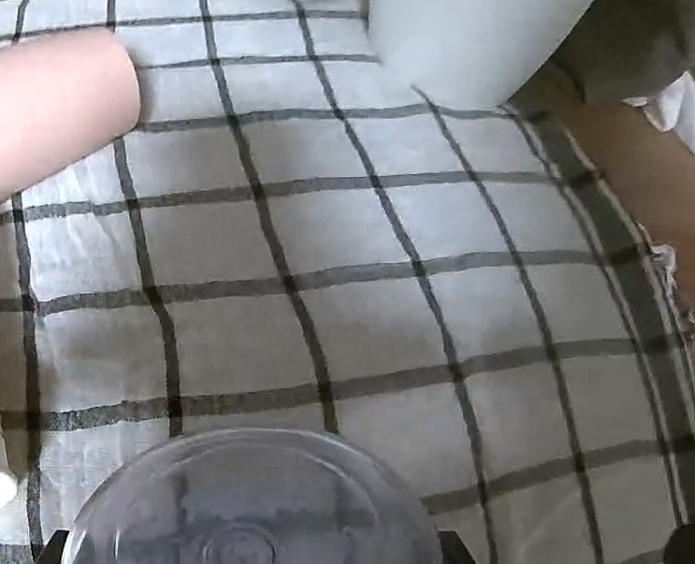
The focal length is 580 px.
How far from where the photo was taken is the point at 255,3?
14.50 inches

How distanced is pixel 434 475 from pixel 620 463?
0.335 feet

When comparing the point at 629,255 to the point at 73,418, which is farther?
the point at 629,255

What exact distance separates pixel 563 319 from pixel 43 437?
0.245 meters

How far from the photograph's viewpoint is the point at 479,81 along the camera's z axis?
0.336 meters

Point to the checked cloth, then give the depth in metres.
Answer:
[307,284], 0.251 metres

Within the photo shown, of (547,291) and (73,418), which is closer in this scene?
(73,418)

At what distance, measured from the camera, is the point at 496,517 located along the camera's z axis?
0.216 metres

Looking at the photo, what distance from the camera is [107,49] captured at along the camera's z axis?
234 millimetres

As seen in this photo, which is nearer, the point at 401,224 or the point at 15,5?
the point at 401,224

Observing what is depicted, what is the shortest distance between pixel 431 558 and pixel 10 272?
0.211 metres

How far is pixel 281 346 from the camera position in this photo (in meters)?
0.232

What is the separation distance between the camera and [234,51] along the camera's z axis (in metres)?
0.330

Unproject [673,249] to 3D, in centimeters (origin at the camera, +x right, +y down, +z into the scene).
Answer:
(22.4, -3.2, 35.0)

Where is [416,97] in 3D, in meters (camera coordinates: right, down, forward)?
(0.045, -0.115, 0.343)

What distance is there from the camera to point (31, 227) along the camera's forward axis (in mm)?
234

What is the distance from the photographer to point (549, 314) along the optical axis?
27.8 centimetres

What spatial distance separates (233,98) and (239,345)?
0.151 m
